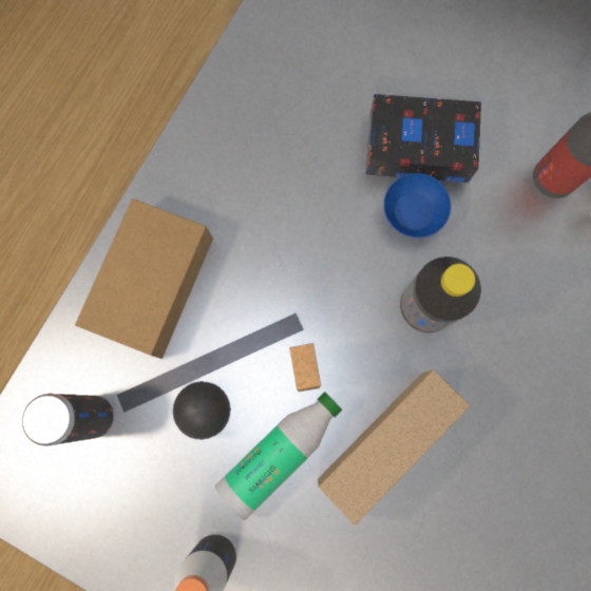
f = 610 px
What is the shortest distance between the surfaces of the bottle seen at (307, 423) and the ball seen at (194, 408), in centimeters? 4
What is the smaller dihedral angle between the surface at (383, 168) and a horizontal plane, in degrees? 90
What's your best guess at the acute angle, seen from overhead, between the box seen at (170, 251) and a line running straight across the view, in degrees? 69
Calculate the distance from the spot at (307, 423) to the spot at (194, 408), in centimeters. 13
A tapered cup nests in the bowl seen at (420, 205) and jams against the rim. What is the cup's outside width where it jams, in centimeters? 8
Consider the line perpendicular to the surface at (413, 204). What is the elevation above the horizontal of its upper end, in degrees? 90
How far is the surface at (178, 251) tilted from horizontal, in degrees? 0
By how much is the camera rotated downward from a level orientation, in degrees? 80
